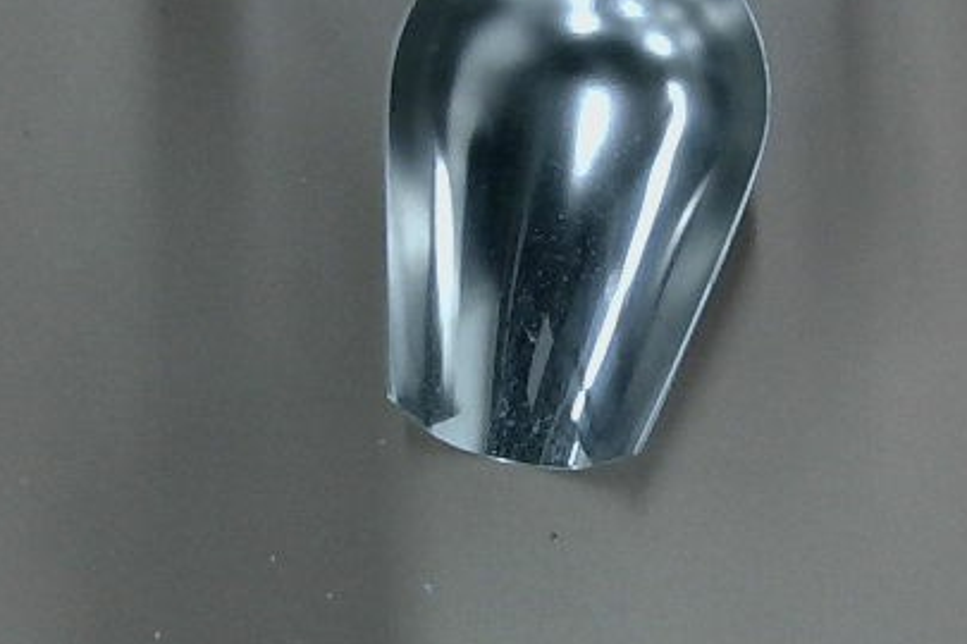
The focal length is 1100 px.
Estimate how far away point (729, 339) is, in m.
0.319
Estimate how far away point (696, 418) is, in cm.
31.7
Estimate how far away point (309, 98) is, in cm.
31.6
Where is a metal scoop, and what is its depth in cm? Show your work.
Pixel: (576, 189)
Opposite edges: (390, 109), (767, 109)
Size in pixels = 767 - 390 = 377 px
Real size: about 9.6 cm
Distance = focal length * real size / size in pixels = 1100 * 9.6 / 377 = 28.0 cm
